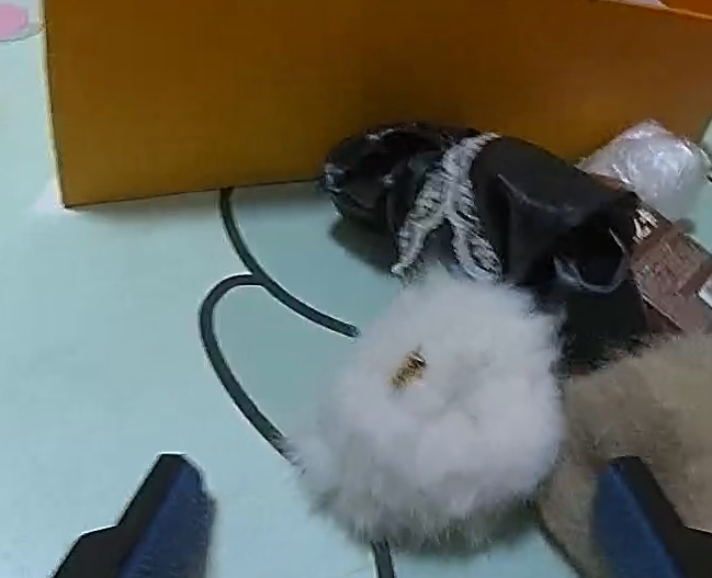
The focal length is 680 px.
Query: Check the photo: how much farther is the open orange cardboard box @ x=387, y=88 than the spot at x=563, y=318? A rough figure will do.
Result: 5 cm.
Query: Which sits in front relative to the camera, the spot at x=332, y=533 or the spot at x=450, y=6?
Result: The spot at x=332, y=533.
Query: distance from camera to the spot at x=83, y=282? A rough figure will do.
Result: 16 cm.
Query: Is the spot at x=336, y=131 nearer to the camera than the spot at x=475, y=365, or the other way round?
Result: The spot at x=475, y=365.
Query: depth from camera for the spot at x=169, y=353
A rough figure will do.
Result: 15 cm.
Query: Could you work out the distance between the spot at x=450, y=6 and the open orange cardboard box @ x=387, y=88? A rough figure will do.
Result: 3 cm.
